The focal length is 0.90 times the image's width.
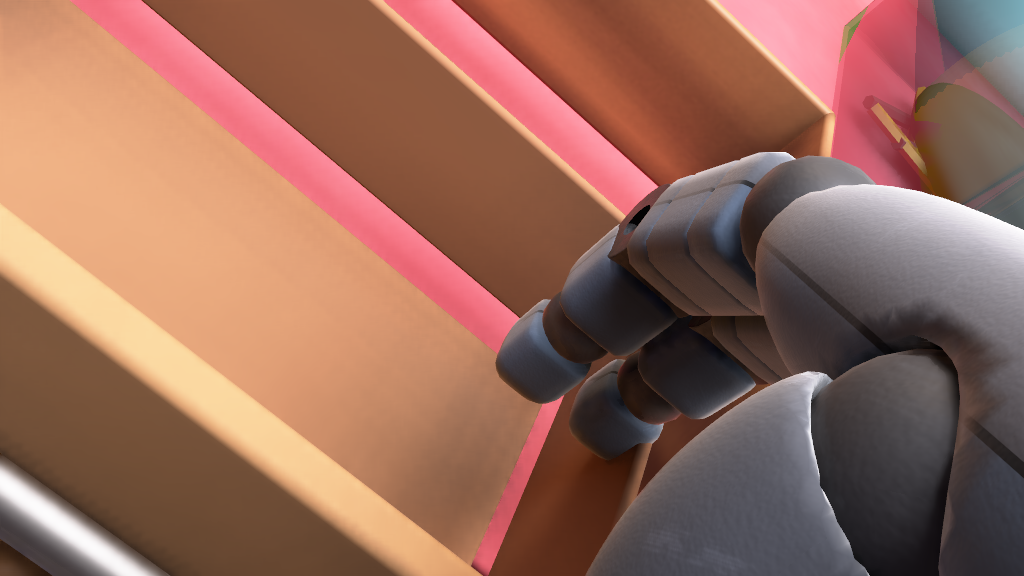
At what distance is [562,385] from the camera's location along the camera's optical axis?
17.5 centimetres

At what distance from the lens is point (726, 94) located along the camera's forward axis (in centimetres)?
29.2

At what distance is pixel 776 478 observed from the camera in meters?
0.07

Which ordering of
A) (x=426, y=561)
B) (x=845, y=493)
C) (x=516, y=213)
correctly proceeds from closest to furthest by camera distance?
(x=845, y=493) → (x=426, y=561) → (x=516, y=213)

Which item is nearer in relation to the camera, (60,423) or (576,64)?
(60,423)

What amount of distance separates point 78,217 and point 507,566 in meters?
0.12

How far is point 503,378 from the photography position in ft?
0.59

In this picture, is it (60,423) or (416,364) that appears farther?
(416,364)

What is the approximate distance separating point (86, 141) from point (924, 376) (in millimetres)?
198

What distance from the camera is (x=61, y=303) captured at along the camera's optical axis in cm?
11.5

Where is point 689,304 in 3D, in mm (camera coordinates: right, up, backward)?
(28, -3, -146)

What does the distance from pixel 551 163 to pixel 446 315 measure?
0.199 feet

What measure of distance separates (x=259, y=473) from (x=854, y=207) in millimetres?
80

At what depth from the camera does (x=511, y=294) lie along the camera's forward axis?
240 millimetres

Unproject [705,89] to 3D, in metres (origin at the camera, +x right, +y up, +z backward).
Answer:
(0.061, 0.063, -0.293)

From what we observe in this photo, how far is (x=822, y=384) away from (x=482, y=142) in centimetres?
14.5

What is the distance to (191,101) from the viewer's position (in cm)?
23.9

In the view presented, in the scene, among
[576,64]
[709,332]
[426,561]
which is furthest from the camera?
[576,64]

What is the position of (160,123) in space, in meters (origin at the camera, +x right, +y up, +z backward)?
(-0.087, 0.041, -0.229)

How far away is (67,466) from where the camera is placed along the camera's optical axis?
13.6cm

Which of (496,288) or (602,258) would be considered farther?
(496,288)

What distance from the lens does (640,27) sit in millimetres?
288
